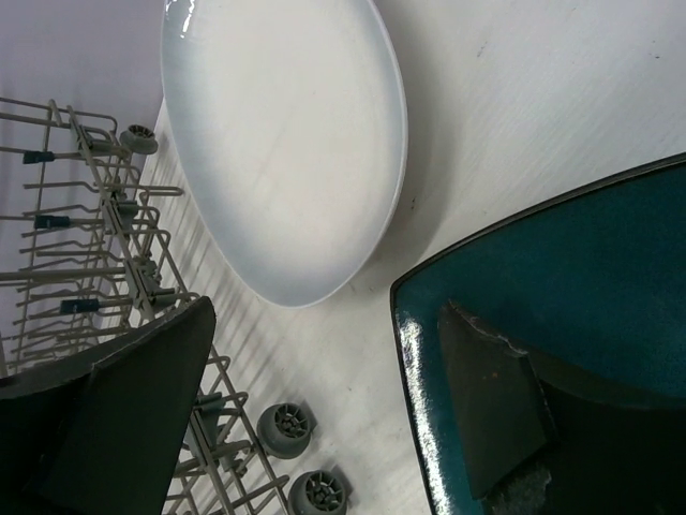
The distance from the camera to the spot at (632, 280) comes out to 5.3 in.
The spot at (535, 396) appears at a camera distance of 3.0 in.
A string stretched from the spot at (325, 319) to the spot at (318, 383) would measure 1.7 in.
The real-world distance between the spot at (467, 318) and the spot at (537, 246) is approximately 2.1 in.
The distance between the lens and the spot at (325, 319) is 10.6 in.
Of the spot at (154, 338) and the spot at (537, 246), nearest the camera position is the spot at (154, 338).
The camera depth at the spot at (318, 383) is 10.8 in.
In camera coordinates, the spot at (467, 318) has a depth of 4.8 in.
